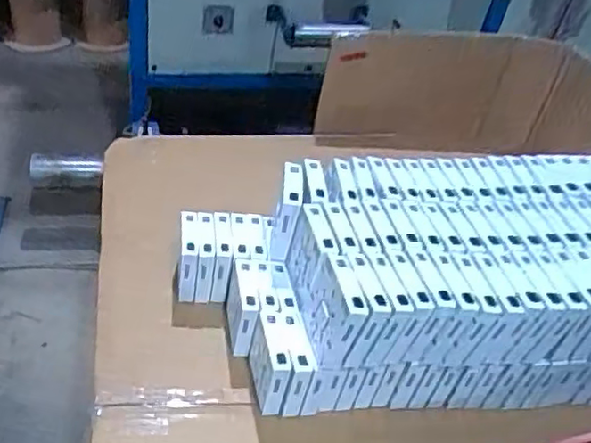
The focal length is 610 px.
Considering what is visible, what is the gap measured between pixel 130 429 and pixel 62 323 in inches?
45.10

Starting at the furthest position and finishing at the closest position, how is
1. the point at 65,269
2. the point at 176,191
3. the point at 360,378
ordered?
the point at 65,269, the point at 176,191, the point at 360,378

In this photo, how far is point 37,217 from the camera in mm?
2021

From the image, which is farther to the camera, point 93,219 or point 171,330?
point 93,219

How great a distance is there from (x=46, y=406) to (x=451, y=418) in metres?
1.087

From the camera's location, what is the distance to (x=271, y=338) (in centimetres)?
69.4

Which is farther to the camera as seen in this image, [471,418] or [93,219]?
[93,219]

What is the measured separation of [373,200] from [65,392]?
108.3 cm

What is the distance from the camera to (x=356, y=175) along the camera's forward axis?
2.692 ft

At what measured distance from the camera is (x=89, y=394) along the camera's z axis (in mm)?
1480

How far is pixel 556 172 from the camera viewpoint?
0.862 meters

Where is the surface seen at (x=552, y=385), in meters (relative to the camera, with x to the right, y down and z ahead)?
(0.283, 0.192, 0.753)

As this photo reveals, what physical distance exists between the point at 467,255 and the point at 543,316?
0.097 m

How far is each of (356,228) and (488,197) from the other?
0.604 ft

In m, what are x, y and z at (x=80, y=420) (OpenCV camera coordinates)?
(-0.533, 0.494, 1.411)

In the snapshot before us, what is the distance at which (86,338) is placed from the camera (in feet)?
5.310

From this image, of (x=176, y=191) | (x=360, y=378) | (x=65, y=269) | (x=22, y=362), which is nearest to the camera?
(x=360, y=378)

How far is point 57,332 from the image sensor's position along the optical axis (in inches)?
64.41

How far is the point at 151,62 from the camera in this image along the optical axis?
214.7cm

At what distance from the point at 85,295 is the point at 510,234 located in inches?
53.38

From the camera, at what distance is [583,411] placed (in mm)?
792

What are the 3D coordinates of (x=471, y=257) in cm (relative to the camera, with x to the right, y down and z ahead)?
(18.0, 4.4, 71.2)

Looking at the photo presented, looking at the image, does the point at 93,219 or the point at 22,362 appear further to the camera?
the point at 93,219
